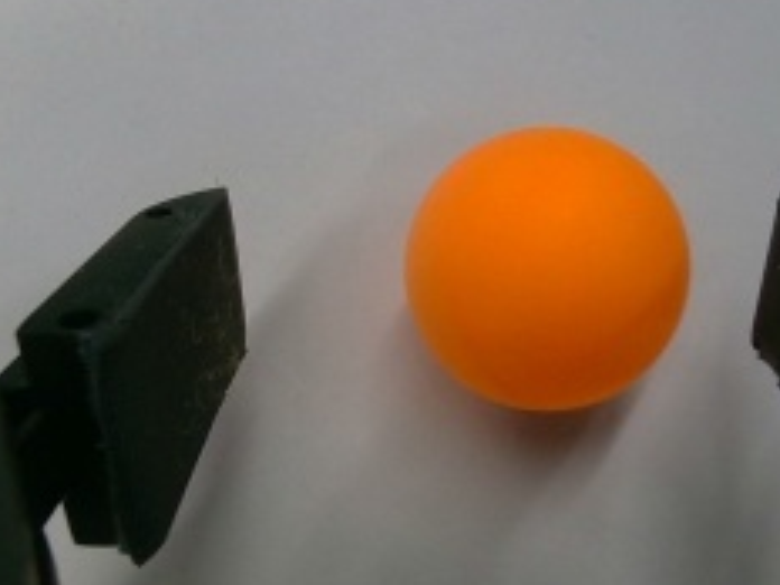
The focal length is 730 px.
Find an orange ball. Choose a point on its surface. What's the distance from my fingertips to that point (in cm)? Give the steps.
Where the fingertips would meet: pixel (485, 267), depth ≈ 10.8 cm
Orange ball: pixel (549, 270), depth ≈ 8.8 cm
Ahead = object depth - fingertip depth = 8.8 - 10.8 = -2.0 cm
Right of the fingertips ≈ 0.7 cm
Down from the fingertips ≈ 0.1 cm
Straight-line distance = sqrt(ahead^2 + right^2 + down^2) = sqrt((-2.0)^2 + 0.7^2 + 0.1^2) = 2.1 cm
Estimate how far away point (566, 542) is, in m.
0.110
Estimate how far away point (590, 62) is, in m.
0.151
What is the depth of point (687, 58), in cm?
15.6
